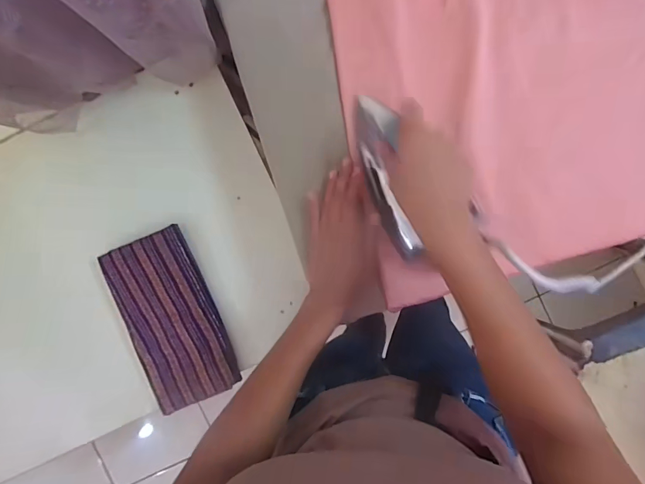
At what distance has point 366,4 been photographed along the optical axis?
0.48 metres

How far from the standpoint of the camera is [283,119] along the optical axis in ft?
1.54

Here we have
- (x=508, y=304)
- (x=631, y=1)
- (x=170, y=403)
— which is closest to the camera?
(x=508, y=304)

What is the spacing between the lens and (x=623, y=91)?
1.514 ft

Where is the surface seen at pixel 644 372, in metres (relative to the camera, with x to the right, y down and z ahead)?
(0.711, 0.289, 0.832)

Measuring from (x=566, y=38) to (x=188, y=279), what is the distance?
615mm

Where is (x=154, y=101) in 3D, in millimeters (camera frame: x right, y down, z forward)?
(-274, -230, 663)

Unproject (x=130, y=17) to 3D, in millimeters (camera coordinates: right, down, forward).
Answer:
(-217, -256, 463)

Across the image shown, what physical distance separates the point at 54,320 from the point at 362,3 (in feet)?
2.76

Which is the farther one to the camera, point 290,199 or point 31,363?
point 31,363

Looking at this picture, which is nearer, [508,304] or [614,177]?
[508,304]

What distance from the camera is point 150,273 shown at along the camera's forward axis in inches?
24.87

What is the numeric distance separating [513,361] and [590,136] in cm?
32.7

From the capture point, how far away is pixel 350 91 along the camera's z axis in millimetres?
486

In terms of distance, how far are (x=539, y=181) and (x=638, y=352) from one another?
63.5 cm

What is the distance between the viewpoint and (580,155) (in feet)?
1.57

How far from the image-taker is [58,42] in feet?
1.61

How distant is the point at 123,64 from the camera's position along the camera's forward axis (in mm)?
594

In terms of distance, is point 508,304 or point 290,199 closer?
point 508,304

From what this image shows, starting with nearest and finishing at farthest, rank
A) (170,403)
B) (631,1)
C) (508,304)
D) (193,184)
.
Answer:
(508,304) < (631,1) < (170,403) < (193,184)

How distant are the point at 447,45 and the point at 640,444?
93.1 cm

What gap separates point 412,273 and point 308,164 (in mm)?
187

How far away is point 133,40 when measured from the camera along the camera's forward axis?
1.664 ft
